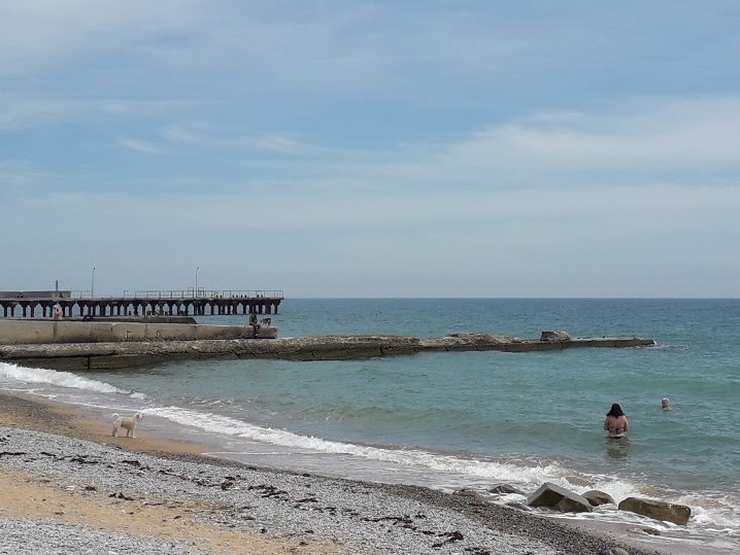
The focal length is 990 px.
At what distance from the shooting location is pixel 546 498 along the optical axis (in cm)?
1607

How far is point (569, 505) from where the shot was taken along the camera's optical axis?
622 inches

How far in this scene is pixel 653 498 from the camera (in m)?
16.2

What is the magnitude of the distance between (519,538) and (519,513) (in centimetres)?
174

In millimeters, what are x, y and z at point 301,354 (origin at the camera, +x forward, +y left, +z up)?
(53346, 3604, -4168)

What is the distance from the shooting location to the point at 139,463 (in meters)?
18.5

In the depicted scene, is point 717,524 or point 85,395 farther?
point 85,395

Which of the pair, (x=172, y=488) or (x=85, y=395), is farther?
(x=85, y=395)

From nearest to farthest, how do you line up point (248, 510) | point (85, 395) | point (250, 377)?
point (248, 510), point (85, 395), point (250, 377)

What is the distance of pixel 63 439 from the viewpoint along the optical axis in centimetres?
2138

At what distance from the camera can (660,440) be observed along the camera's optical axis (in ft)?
76.8

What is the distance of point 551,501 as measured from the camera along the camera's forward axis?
629 inches

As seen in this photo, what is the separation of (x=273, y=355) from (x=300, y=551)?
134 feet

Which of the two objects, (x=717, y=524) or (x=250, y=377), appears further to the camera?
(x=250, y=377)

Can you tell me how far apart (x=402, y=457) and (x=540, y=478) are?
372 centimetres

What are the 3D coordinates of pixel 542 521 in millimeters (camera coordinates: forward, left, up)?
(14773, -2600, -3670)

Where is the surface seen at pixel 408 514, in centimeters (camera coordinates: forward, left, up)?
(1482, -59, -355)

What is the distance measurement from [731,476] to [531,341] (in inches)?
1713

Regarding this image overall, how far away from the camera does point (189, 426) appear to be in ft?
87.8

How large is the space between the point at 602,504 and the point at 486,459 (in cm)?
559

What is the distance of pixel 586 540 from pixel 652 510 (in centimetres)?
230

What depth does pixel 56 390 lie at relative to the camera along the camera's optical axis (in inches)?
1423

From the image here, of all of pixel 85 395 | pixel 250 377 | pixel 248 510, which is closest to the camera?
pixel 248 510
